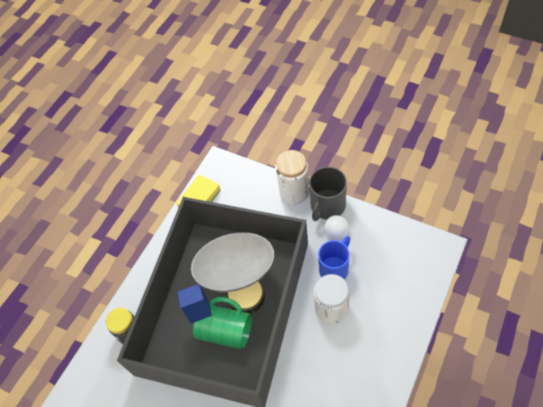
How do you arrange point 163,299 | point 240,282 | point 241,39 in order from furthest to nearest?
point 241,39
point 163,299
point 240,282

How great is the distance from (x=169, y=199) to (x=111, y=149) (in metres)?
0.374

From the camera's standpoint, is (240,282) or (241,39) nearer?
(240,282)

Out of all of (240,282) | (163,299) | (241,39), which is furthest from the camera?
(241,39)

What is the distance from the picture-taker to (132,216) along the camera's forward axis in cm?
229.6

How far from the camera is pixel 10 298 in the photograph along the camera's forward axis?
7.090 ft

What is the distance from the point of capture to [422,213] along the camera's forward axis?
7.171 feet

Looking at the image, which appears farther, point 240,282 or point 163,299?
point 163,299

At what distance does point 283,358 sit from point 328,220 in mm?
341

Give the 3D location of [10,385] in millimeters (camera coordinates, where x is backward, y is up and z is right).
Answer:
(-1993, -614, -879)

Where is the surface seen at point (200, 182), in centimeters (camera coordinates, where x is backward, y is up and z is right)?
(-150.8, 5.3, -18.2)

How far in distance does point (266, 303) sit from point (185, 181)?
111.0 cm

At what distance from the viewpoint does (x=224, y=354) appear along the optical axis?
1.297 metres

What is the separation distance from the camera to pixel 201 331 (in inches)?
49.66

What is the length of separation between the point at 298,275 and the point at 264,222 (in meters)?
0.148

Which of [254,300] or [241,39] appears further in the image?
[241,39]

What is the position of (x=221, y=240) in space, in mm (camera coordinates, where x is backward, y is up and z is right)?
(-1348, -85, -114)

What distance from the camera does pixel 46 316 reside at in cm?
211.2

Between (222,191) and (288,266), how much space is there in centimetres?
28.0

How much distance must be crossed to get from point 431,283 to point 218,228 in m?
0.531

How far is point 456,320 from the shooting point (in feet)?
6.439

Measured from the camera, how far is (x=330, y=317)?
1.272 meters

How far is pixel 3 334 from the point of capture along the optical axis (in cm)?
209.0
